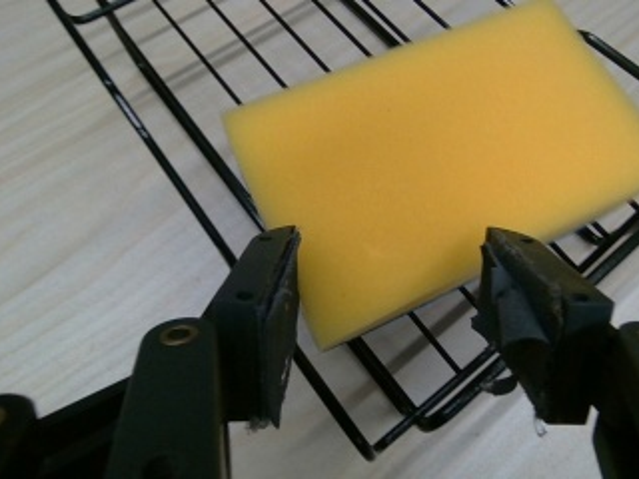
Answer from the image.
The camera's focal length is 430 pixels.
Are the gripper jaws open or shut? Open
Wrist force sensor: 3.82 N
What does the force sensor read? The wrist force sensor reads 3.82 N.
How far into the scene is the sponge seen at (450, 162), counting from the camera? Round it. 13 cm
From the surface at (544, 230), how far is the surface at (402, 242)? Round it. 4 cm
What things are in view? Yellow sponge, black wire rack, gripper jaws, pale wood-grain surface
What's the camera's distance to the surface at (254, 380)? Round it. 7 cm
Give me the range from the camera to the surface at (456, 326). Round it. 16 cm
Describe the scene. A yellow, rectangular sponge-like block rests on a black wire rack or basket, which sits on a pale wood-grain surface. Two black gripper jaws reach in from the bottom of the view, one on each side.
